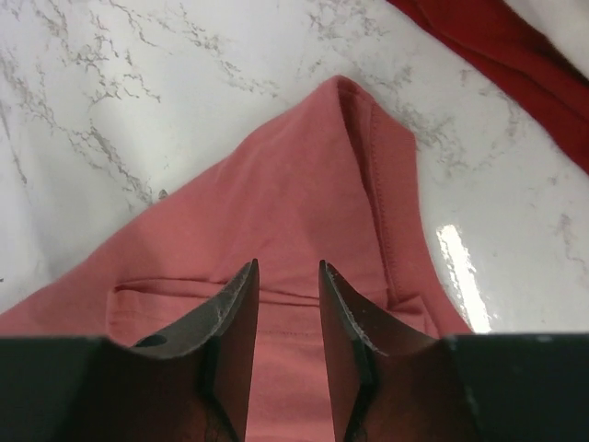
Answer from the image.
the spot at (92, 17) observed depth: 23 cm
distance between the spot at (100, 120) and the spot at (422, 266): 22 cm
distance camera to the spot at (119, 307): 22 cm
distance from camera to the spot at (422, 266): 18 cm
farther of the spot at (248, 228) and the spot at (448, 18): the spot at (248, 228)
